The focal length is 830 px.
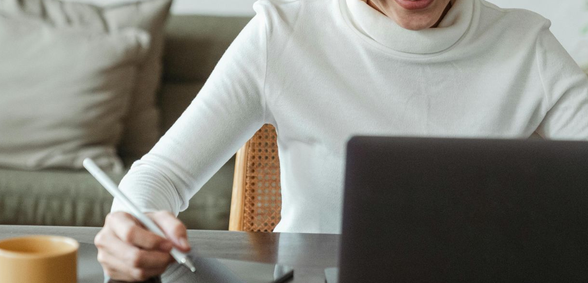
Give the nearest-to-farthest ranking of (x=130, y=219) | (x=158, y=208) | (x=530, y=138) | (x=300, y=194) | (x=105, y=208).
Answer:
(x=530, y=138) < (x=130, y=219) < (x=158, y=208) < (x=300, y=194) < (x=105, y=208)

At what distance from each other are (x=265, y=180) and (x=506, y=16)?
44 centimetres

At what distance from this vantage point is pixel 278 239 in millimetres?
998

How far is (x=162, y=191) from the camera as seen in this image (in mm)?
1066

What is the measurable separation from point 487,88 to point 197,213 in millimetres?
1209

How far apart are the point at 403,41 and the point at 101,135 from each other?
4.90ft

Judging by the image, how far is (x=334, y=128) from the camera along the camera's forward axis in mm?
1192

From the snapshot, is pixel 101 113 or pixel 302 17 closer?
pixel 302 17

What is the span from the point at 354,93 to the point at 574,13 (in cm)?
190

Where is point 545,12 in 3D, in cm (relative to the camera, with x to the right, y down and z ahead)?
(86, -44, 286)

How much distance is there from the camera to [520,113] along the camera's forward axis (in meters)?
1.21

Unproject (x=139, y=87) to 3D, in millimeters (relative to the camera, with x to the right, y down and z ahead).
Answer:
(-480, -167, 2593)

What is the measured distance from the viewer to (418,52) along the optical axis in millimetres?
1199

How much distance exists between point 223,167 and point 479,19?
4.30 ft

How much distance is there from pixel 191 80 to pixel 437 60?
1647 millimetres

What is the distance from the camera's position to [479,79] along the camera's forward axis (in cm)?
121

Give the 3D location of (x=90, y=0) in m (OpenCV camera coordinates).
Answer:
(-0.73, -0.51, 2.97)

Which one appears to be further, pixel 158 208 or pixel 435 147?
pixel 158 208

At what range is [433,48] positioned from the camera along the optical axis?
1197 mm

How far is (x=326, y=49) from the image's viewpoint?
1.23m

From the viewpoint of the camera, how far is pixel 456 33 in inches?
47.3

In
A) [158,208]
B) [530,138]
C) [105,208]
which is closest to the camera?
[530,138]

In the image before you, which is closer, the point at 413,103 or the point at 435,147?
the point at 435,147
